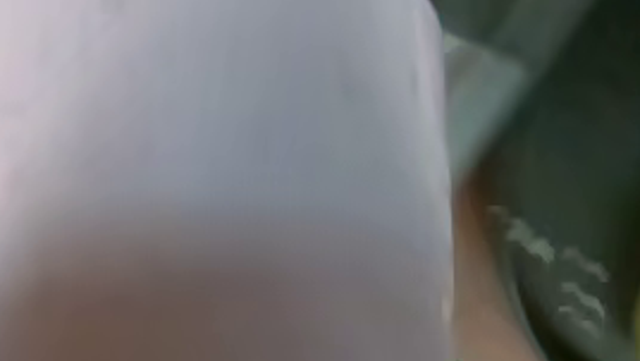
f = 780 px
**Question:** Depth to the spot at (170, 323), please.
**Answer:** Looks like 6.4 cm.

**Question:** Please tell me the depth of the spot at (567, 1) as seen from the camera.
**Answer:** It's 21.6 cm away.

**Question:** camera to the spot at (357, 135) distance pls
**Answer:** The depth is 7.4 cm.

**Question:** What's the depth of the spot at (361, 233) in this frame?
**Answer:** It's 7.3 cm away.

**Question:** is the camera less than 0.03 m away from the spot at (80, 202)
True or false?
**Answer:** False

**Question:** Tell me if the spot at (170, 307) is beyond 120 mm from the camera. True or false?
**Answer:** False

